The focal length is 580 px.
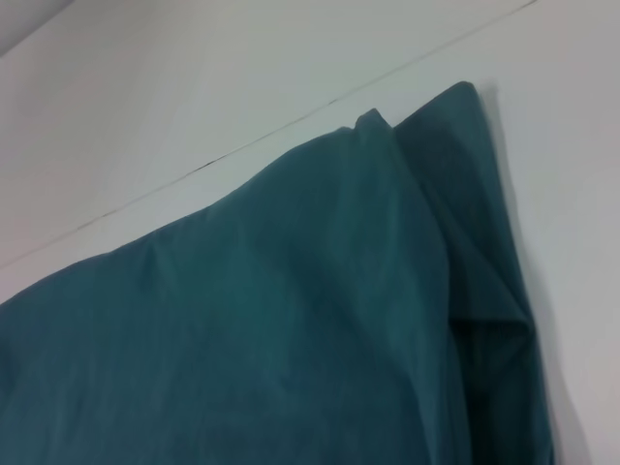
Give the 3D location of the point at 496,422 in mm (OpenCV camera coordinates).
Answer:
(69, 72, 227)

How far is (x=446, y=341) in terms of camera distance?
243 mm

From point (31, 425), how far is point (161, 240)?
149mm

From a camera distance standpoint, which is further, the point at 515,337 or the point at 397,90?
the point at 397,90

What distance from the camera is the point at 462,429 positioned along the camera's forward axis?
0.226 m

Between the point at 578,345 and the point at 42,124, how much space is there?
27.40 inches

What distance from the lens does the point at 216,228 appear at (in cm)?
38.0

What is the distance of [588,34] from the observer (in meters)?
0.305

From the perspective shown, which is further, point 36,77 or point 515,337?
point 36,77

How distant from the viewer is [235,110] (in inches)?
18.69

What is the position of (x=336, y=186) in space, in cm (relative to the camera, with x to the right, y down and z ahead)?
(1.2, -2.7, 32.0)

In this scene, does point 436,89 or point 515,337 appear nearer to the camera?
point 515,337

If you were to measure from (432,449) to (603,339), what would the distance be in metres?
0.076

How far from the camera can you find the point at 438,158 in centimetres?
30.7

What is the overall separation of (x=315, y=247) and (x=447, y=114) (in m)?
0.102

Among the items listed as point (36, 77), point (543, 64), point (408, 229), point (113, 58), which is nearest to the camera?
point (408, 229)

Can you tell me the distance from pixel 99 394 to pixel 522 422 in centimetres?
26.2

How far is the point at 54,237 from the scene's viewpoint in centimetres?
53.6

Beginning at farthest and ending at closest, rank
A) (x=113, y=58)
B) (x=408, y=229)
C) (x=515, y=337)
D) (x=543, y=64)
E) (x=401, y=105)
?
(x=113, y=58)
(x=401, y=105)
(x=543, y=64)
(x=408, y=229)
(x=515, y=337)

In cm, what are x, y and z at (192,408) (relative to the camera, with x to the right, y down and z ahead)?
(-6.6, 9.3, 31.6)

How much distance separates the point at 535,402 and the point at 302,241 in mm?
144

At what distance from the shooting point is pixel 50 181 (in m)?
0.615

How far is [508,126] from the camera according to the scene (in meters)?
0.301
